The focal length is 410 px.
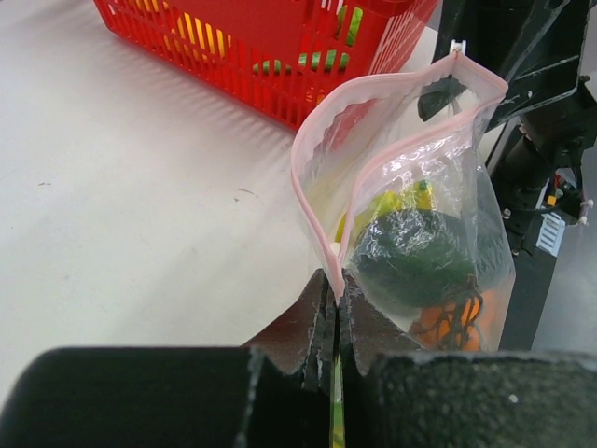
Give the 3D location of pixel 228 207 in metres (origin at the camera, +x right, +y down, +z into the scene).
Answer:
(-0.081, -0.018, 0.471)

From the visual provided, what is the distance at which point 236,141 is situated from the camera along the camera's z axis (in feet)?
1.702

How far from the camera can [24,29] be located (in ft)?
1.913

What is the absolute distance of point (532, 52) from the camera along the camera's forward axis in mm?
233

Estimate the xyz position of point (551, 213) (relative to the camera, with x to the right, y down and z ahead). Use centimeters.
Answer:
(35.4, -1.5, 51.8)

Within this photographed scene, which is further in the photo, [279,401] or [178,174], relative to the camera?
[178,174]

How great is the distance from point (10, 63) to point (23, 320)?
0.355 metres

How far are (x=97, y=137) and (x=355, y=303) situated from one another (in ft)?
1.611

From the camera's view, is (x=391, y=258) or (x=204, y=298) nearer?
(x=391, y=258)

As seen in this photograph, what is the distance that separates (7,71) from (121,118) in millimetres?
160

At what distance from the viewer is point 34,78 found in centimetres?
53.9

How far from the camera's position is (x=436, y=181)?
0.534 feet

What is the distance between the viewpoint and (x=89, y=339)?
387 mm

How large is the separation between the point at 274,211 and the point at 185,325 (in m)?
0.159

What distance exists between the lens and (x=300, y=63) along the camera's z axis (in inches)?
16.73

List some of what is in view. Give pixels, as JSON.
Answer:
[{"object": "zipper", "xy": [312, 217]}]

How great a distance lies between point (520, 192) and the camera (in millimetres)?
523

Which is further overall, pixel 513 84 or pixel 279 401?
pixel 513 84
